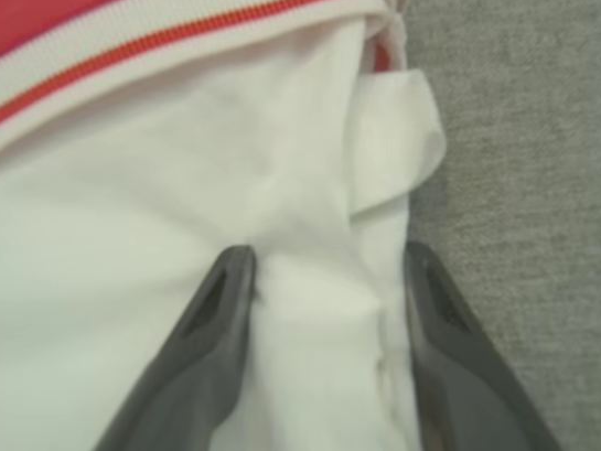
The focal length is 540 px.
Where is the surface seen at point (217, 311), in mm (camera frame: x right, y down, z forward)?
(-13, 14, 87)

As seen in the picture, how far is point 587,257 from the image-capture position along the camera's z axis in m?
0.09

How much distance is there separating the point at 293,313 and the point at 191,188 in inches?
1.33

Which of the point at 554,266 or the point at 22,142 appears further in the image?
the point at 22,142

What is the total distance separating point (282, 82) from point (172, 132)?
0.080ft

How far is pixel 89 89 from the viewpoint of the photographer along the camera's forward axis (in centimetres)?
10.7

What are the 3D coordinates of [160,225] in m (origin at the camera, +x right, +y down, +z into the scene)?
(-0.027, 0.000, 0.107)

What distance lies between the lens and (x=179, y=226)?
0.11 meters

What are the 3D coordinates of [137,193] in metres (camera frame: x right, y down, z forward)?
(-0.033, -0.006, 0.109)

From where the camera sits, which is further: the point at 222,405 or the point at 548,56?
the point at 548,56

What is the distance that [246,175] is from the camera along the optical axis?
0.11 metres

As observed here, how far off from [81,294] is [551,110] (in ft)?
0.31

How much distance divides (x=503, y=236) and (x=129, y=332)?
69 mm

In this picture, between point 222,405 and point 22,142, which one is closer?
point 222,405

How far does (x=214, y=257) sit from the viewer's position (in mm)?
104

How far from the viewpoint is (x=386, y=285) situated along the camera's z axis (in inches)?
3.69

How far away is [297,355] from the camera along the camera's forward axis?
0.09 m

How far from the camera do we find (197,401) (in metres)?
0.08

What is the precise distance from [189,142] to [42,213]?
0.03 m

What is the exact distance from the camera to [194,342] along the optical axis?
82 millimetres

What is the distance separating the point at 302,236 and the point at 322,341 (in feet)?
0.06
